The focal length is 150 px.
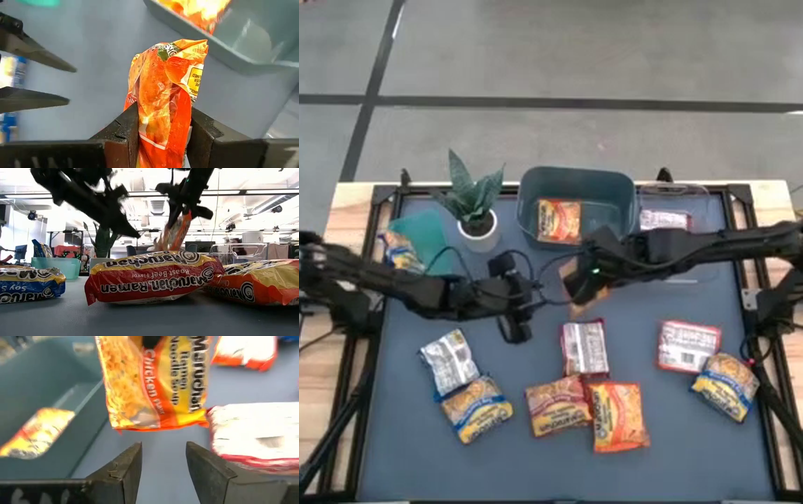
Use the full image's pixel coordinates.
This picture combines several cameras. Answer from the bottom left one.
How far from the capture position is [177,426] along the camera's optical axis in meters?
0.17

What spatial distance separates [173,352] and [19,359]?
12.27 inches

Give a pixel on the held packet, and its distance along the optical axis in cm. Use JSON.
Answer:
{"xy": [154, 378], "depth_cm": 14.2}

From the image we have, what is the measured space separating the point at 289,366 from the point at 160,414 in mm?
292

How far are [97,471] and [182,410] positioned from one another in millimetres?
114

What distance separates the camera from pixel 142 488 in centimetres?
19.8

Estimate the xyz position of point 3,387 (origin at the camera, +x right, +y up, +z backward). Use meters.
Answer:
(-0.261, 0.060, -0.265)

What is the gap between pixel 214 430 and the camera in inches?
7.72

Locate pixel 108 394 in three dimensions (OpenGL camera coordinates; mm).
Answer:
(-41, 27, -148)

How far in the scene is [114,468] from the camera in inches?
2.61

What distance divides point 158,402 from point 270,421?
14.4 cm

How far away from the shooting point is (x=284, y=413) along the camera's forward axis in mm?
188

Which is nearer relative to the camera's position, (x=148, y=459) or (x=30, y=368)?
(x=148, y=459)

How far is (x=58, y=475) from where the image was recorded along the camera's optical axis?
0.21 m

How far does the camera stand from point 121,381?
0.14 metres

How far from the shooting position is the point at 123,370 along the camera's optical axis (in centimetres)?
13.6

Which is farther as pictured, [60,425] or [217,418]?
[60,425]

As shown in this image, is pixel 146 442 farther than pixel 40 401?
No
